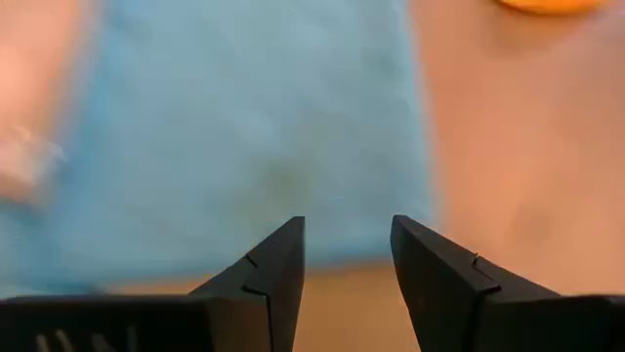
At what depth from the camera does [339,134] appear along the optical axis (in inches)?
6.47

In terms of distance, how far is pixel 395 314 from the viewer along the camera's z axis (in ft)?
0.442

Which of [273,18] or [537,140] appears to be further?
[273,18]

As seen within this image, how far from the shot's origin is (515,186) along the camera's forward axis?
15.2 centimetres

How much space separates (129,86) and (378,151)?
0.472ft

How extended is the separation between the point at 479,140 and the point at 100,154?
0.197 metres

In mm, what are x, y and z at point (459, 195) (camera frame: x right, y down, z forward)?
(69, 8, 152)

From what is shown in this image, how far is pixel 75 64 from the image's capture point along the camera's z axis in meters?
0.185

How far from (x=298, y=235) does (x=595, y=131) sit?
0.557 feet

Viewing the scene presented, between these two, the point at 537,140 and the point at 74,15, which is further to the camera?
the point at 74,15

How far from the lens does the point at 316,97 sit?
17.2 cm

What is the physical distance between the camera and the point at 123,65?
18.3 centimetres

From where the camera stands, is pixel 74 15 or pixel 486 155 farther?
pixel 74 15

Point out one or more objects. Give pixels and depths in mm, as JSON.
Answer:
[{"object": "light blue towel", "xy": [264, 127], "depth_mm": 167}]

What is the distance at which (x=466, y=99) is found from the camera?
17.0cm

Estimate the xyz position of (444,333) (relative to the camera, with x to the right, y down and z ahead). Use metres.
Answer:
(0.028, 0.034, 0.069)

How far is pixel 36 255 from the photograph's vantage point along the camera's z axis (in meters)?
0.147

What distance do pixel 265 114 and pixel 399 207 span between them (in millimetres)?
85
